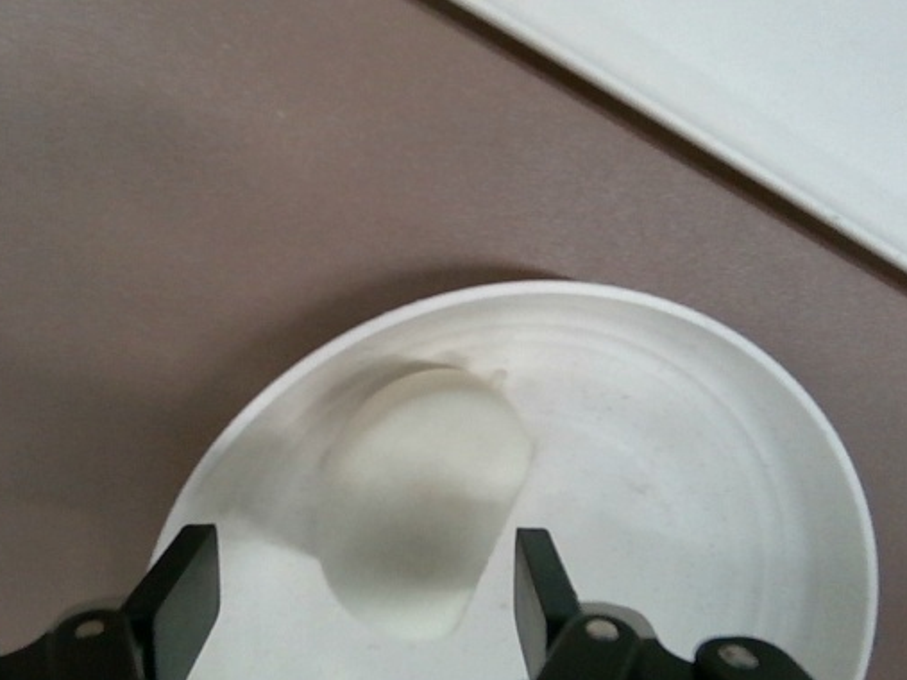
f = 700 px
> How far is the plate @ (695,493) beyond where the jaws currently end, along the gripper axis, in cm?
Approx. 3.0 cm
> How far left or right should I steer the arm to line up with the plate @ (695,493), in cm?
Right 9.1 cm
